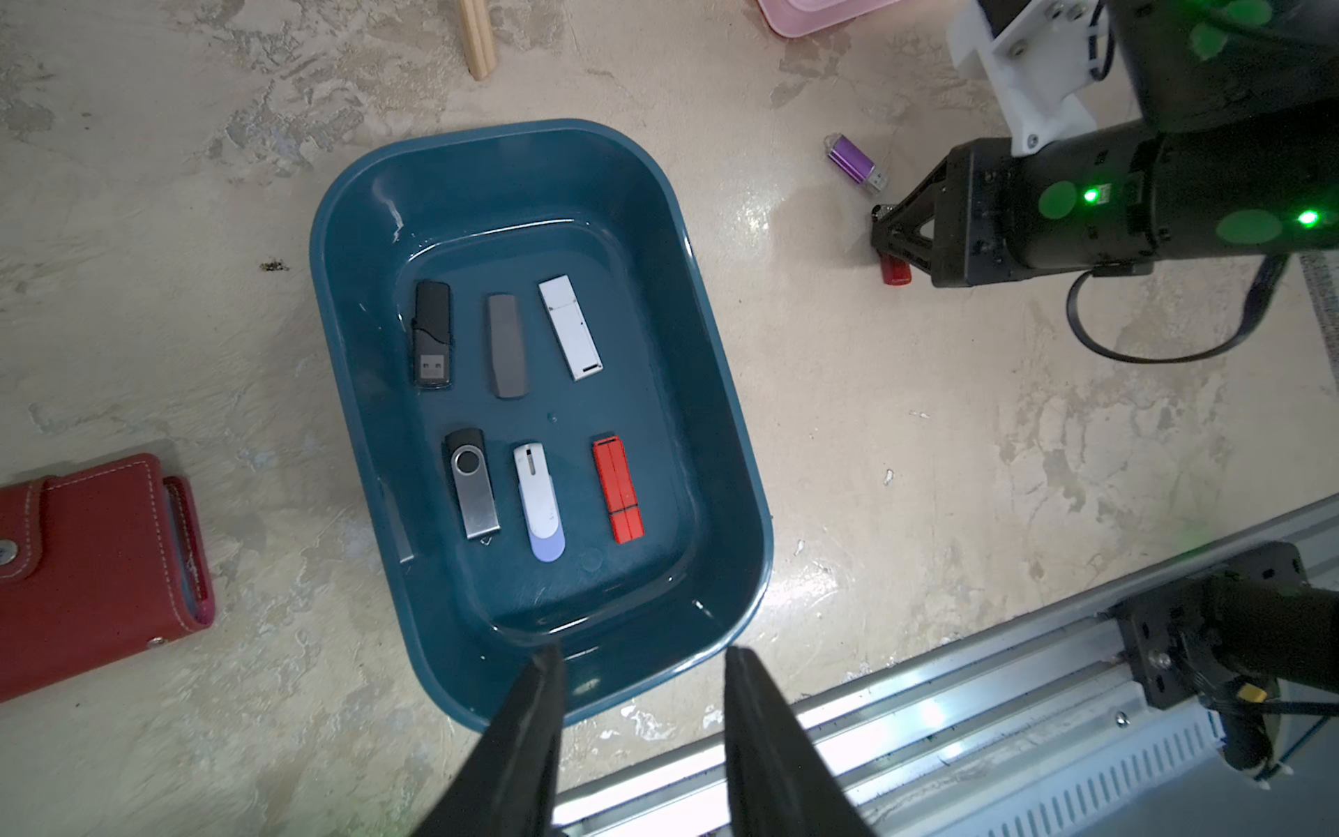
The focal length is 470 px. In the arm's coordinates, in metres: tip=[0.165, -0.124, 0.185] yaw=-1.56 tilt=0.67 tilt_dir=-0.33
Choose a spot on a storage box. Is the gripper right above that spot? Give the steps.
Storage box: pixel (339, 303)
Going straight down, the gripper lands at: (573, 555)
Error right in the image ≈ -0.105 m
Error up in the image ≈ 0.107 m
Image right, in the arm's axes = (cos(yaw), sin(yaw)) = (cos(-1.56), sin(-1.56)) = (0.011, -1.000)
Image up, in the arm's axes = (-sin(yaw), cos(yaw)) = (1.000, 0.011)
Move = error right × image right + error up × image up = -0.105 × (0.011, -1.000) + 0.107 × (1.000, 0.011) = (0.106, 0.106) m
New position = tip + move = (0.165, -0.124) + (0.106, 0.106) = (0.271, -0.018) m
Length of the move = √(0.106² + 0.106²) = 0.150 m
Lined up (within 0.02 m)? 0.150 ≥ 0.02, so no
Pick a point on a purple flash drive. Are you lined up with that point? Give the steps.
Purple flash drive: pixel (856, 161)
Going straight down, the gripper lands at: (573, 555)
Error right in the image ≈ 0.193 m
Error up in the image ≈ 0.248 m
Image right, in the arm's axes = (cos(yaw), sin(yaw)) = (cos(-1.56), sin(-1.56)) = (0.011, -1.000)
Image up, in the arm's axes = (-sin(yaw), cos(yaw)) = (1.000, 0.011)
Move = error right × image right + error up × image up = 0.193 × (0.011, -1.000) + 0.248 × (1.000, 0.011) = (0.250, -0.190) m
New position = tip + move = (0.165, -0.124) + (0.250, -0.190) = (0.415, -0.314) m
Length of the move = √(0.250² + (-0.190)²) = 0.314 m
Lined up (within 0.02 m)? 0.314 ≥ 0.02, so no
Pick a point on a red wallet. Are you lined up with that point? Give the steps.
Red wallet: pixel (95, 565)
Going straight down, the gripper lands at: (573, 555)
Error right in the image ≈ -0.203 m
Error up in the image ≈ 0.005 m (measured in the arm's xy plane; from this camera angle, the point appears below the landing spot)
Image right, in the arm's axes = (cos(yaw), sin(yaw)) = (cos(-1.56), sin(-1.56)) = (0.011, -1.000)
Image up, in the arm's axes = (-sin(yaw), cos(yaw)) = (1.000, 0.011)
Move = error right × image right + error up × image up = -0.203 × (0.011, -1.000) + 0.005 × (1.000, 0.011) = (0.003, 0.203) m
New position = tip + move = (0.165, -0.124) + (0.003, 0.203) = (0.168, 0.079) m
Length of the move = √(0.003² + 0.203²) = 0.203 m
Lined up (within 0.02 m)? 0.203 ≥ 0.02, so no
